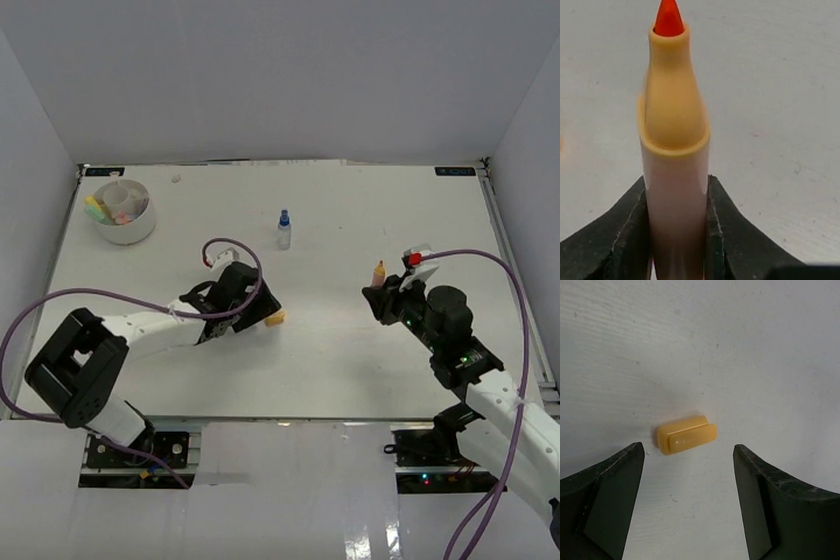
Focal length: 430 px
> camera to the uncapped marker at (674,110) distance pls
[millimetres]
84 mm
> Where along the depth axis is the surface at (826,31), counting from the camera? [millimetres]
338 mm
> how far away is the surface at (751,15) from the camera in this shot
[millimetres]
359 mm
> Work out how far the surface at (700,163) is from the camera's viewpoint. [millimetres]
97 mm
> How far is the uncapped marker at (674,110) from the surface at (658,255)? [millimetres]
53 mm
